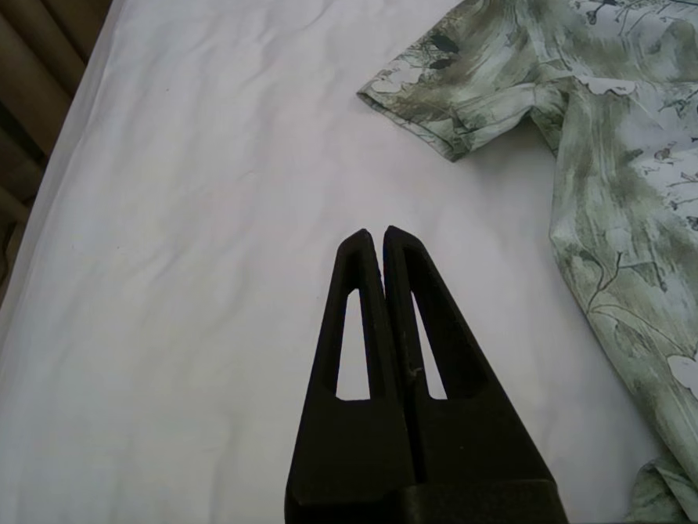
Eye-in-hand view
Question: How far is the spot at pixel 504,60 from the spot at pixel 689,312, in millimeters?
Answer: Approx. 253 mm

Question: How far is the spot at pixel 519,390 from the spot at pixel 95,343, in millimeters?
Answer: Approx. 285 mm

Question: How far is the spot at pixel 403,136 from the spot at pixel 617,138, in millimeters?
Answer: Approx. 153 mm

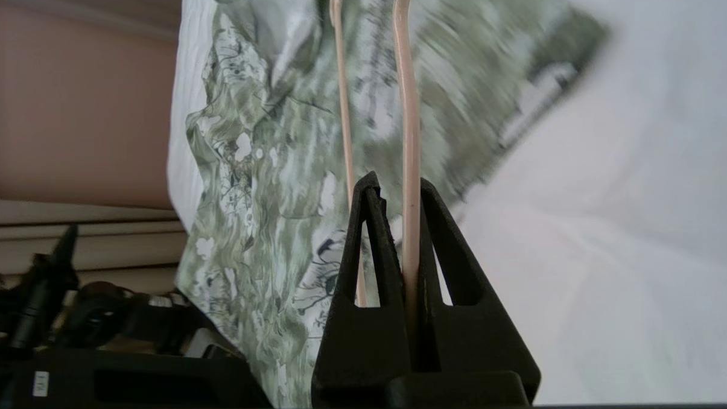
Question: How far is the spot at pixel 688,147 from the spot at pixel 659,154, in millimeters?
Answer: Approx. 9 mm

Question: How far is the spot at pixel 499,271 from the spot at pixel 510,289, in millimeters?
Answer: Approx. 10 mm

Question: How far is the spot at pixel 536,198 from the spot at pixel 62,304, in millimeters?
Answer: Approx. 796 mm

